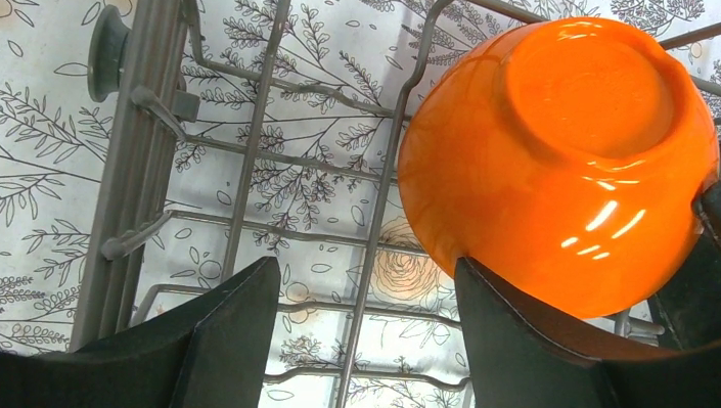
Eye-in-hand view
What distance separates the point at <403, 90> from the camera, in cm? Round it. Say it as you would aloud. nineteen centimetres
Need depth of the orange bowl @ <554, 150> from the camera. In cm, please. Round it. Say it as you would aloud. twelve centimetres
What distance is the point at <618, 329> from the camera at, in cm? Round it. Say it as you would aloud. twenty-three centimetres
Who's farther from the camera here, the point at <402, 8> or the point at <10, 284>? the point at <402, 8>
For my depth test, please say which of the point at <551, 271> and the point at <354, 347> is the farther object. the point at <354, 347>
